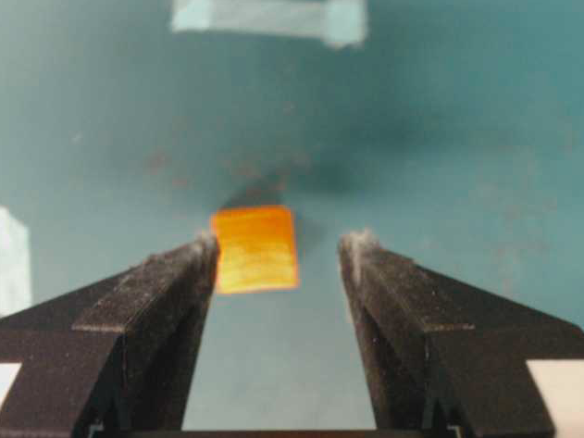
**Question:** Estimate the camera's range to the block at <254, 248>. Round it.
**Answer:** 20 centimeters

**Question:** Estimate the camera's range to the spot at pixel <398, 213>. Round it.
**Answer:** 22 centimeters

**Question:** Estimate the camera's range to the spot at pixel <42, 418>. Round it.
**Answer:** 8 centimeters

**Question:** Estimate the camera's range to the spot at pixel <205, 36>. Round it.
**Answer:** 21 centimeters

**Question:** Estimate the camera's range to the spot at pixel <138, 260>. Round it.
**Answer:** 21 centimeters

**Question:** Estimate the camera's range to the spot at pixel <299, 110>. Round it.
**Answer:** 22 centimeters

